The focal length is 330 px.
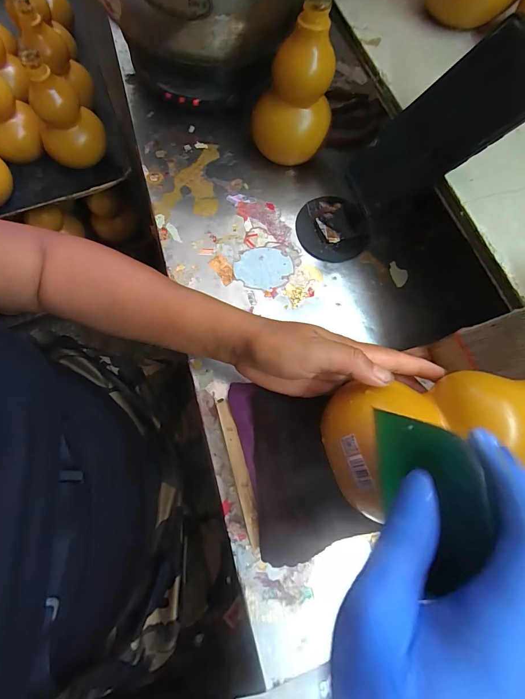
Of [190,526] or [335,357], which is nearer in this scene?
[335,357]

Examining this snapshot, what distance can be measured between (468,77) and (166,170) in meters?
0.326

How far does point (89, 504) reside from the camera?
0.302 meters

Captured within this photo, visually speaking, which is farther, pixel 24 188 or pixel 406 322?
pixel 24 188

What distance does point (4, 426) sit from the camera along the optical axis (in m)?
0.192

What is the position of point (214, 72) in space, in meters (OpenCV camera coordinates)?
(-0.058, -0.342, 0.362)

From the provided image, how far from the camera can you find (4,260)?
23.5 centimetres

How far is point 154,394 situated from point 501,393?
365 mm

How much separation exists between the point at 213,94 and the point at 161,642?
0.647m

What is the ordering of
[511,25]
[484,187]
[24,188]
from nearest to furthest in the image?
[511,25] < [484,187] < [24,188]

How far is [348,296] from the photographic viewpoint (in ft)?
1.334

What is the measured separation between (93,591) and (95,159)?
1.956 feet

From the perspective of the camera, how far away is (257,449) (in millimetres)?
309

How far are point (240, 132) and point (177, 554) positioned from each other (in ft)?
1.754

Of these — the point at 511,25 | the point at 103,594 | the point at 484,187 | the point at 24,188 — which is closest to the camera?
the point at 511,25

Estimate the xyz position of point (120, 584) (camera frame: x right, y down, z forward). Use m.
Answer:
(-0.151, 0.239, 0.367)

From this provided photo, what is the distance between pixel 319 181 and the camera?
422 millimetres

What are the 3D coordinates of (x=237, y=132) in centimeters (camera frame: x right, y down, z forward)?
(-3.6, -30.6, 42.6)

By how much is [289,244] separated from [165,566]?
1.294 feet

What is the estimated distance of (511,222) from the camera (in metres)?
0.292

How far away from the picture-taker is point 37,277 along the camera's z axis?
10.55 inches

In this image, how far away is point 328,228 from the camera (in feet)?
1.325

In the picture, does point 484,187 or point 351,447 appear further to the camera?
point 484,187
